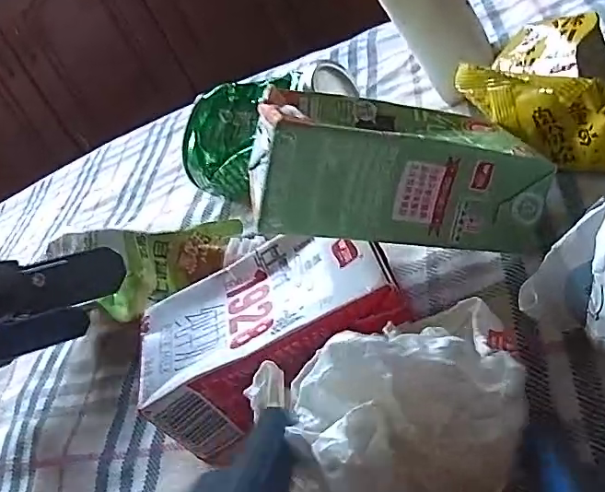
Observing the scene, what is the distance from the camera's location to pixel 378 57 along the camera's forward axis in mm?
333

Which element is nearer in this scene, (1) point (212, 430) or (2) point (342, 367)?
(2) point (342, 367)

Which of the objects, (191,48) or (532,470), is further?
(191,48)

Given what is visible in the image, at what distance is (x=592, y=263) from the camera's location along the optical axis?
0.106 metres

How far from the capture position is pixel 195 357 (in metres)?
0.168

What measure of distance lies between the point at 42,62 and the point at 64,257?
1323mm

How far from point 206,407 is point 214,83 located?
4.758 ft

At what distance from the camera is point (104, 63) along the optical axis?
53.83 inches

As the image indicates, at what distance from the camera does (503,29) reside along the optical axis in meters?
0.284

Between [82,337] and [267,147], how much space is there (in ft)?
0.564

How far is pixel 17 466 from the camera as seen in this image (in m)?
0.222

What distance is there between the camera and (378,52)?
338mm

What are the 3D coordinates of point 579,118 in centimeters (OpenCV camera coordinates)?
(9.1, -4.4, 17.0)

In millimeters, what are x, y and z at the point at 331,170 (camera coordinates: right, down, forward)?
(8, -20, 151)

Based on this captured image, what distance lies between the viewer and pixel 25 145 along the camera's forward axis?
135.2cm

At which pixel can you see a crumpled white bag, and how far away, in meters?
[411,425], 0.102 meters

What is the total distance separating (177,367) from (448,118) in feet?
0.397
